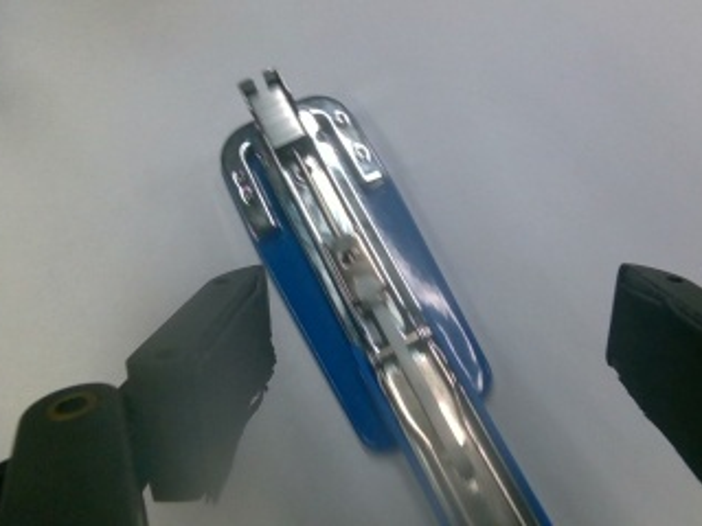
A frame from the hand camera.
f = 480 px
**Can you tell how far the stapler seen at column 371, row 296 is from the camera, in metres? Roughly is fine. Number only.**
0.14

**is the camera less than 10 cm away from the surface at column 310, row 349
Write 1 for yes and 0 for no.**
0

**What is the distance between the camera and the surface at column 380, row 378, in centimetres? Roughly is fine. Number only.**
13

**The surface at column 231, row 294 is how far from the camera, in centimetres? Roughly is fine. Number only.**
9

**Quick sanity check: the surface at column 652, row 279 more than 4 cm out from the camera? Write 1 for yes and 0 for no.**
1

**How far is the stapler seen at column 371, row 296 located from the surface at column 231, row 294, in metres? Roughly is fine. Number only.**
0.06

